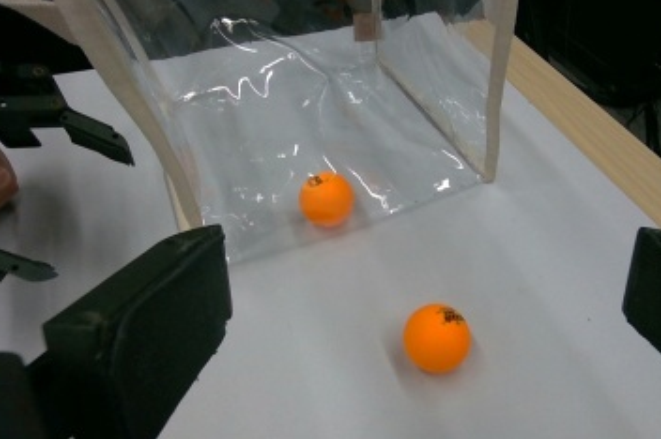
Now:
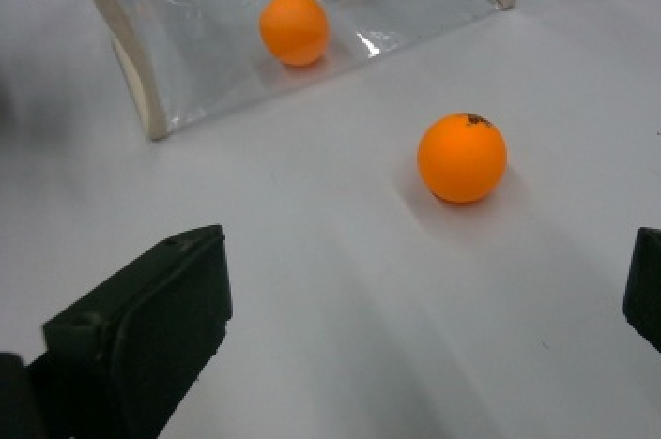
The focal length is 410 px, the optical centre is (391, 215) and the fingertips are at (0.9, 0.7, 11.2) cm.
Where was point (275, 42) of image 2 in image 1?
[310, 211]
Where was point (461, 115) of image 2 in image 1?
[439, 310]
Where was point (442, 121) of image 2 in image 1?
[425, 308]
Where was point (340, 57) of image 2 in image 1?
[356, 215]
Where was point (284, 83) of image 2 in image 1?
[310, 236]
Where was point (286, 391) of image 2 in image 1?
out of view
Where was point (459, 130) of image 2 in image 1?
[437, 326]
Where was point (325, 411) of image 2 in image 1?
out of view
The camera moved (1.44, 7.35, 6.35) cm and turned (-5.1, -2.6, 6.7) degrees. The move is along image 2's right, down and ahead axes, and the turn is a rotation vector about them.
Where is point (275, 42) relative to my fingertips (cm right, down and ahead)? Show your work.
Same point in image 1: (310, 211)
Lens distortion: small
Corrected for the turn = (310, 211) rotated by (5.1, 2.6, -6.7) degrees = (327, 183)
Parallax in y = 183 - 42 = 141 px
Pixels from centre = 183 - 215 = -32 px
Depth = (focal length · move down - pixels from centre · move ahead) / parallax = (410 · 7.35 - (-32) · 6.35) / 141 = (3013.5 - (-203.2)) / 141 = 3216.7 / 141 = 22.8 cm
Right of the camera = (x - centre x) · depth / focal length = (275 - 391) · 22.8 / 410 = -6.5 cm
Down from the camera = (y - centre y) · depth / focal length = (42 - 215) · 22.8 / 410 = -9.6 cm
Offset = (right, down, depth) - fingertips = (-6.5, -9.6, 22.8) - (0.9, 0.7, 11.2) = (-7.4, -10.3, 11.6) cm
Between the fingers? no
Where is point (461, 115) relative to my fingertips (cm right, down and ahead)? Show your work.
Same point in image 1: (439, 310)
Lens distortion: small
Corrected for the turn = (439, 310) rotated by (5.1, 2.6, -6.7) degrees = (466, 266)
Parallax in y = 266 - 115 = 151 px
Pixels from centre = 266 - 215 = 51 px
Depth = (focal length · move down - pixels from centre · move ahead) / parallax = (410 · 7.35 - 51 · 6.35) / 151 = (3013.5 - 323.85) / 151 = 2689.65 / 151 = 17.8 cm
Right of the camera = (x - centre x) · depth / focal length = (461 - 391) · 17.8 / 410 = 3.0 cm
Down from the camera = (y - centre y) · depth / focal length = (115 - 215) · 17.8 / 410 = -4.3 cm
Offset = (right, down, depth) - fingertips = (3.0, -4.3, 17.8) - (0.9, 0.7, 11.2) = (2.1, -5.0, 6.6) cm
Between the fingers? no
